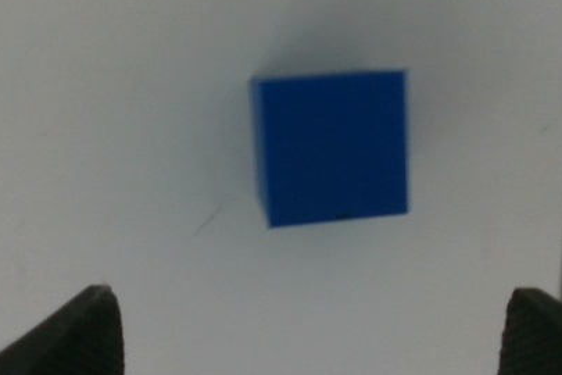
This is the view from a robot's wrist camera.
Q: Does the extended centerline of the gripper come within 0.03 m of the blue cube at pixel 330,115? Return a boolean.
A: True
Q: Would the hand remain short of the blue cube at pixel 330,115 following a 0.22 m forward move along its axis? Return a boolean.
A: False
